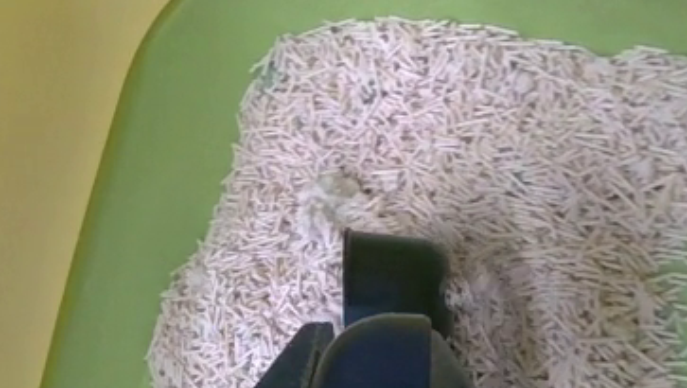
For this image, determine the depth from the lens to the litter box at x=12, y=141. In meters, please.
0.224 meters
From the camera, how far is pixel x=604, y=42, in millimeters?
244 millimeters
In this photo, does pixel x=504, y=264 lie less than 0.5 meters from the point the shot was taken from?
yes
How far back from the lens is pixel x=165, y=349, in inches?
12.0 inches
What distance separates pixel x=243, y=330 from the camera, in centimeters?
29.1 centimeters
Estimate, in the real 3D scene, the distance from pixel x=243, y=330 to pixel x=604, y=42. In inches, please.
6.1 inches
